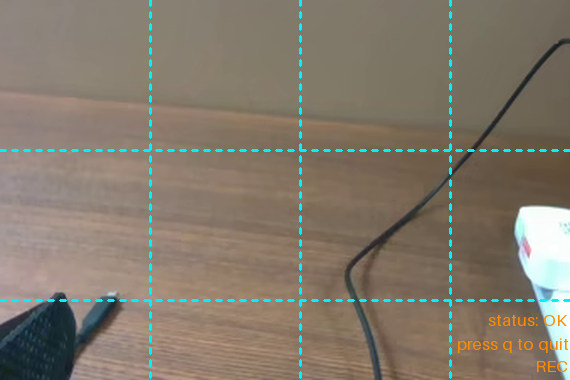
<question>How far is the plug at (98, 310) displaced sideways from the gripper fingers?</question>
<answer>Left 15.2 cm</answer>
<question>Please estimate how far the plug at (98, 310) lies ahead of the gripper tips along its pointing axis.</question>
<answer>19.0 cm</answer>
